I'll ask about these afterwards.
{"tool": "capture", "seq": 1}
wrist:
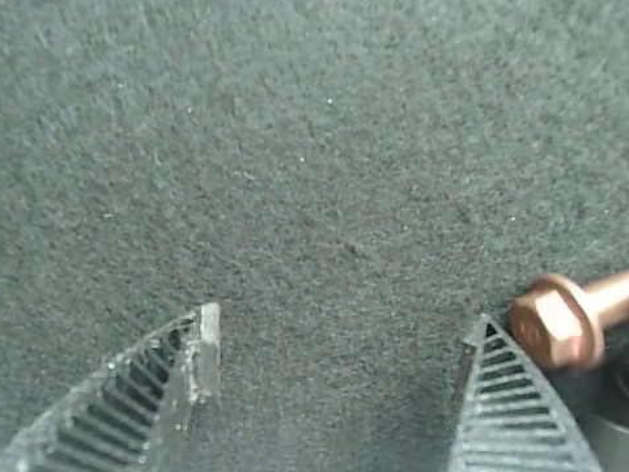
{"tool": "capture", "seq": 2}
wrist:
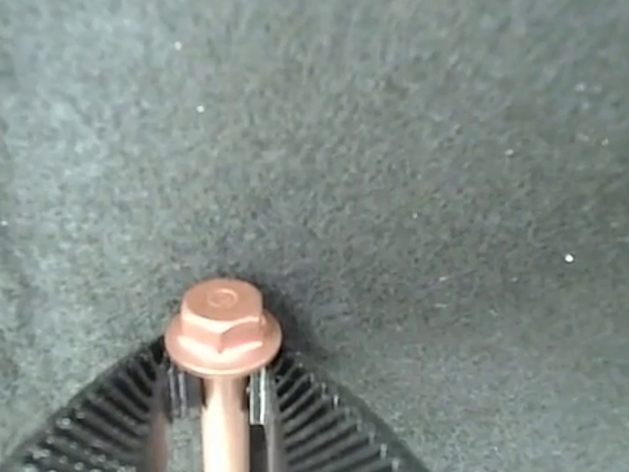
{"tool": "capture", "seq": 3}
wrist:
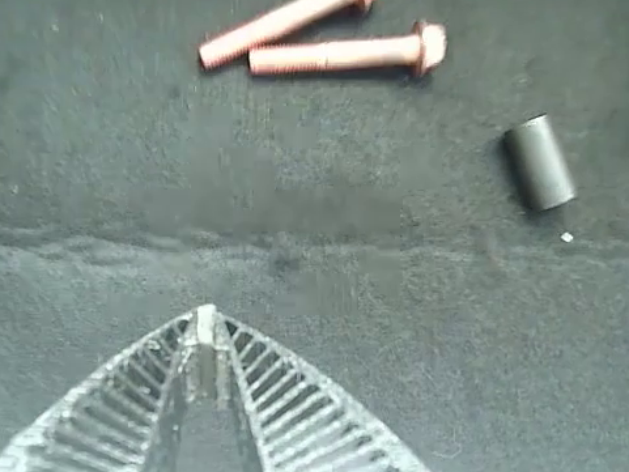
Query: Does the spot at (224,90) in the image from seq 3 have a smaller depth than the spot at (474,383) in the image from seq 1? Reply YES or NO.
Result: NO
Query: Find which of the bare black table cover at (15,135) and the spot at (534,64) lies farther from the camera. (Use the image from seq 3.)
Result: The spot at (534,64)
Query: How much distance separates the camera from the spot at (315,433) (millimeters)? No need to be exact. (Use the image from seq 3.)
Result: Roughly 94mm
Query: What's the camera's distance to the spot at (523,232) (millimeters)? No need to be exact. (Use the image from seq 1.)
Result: Roughly 156mm
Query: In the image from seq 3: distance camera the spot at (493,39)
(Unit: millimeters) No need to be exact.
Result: Roughly 241mm
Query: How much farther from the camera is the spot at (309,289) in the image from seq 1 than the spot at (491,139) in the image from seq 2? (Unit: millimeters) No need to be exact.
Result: 25mm
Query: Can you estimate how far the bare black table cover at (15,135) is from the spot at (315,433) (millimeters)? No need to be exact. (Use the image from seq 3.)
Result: Roughly 173mm
